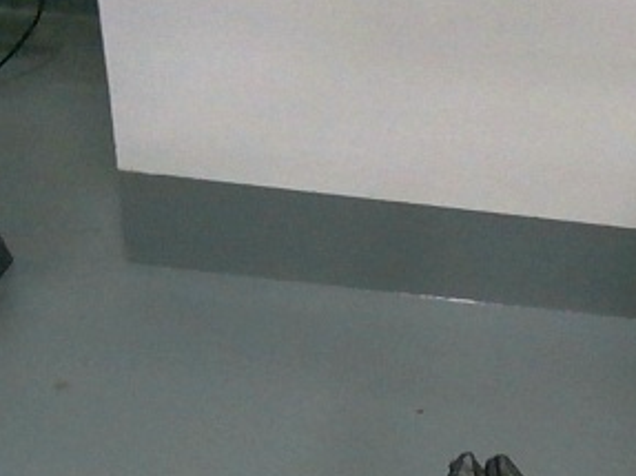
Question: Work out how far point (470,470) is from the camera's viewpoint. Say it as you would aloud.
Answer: Nine centimetres

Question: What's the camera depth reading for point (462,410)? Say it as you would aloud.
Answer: Eighty-nine centimetres

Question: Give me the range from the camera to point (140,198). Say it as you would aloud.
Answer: One hundred three centimetres

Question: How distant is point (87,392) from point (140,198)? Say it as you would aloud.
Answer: Twenty-four centimetres

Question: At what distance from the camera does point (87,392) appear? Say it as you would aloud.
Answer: Ninety centimetres

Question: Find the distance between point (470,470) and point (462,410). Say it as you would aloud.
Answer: Eighty-two centimetres

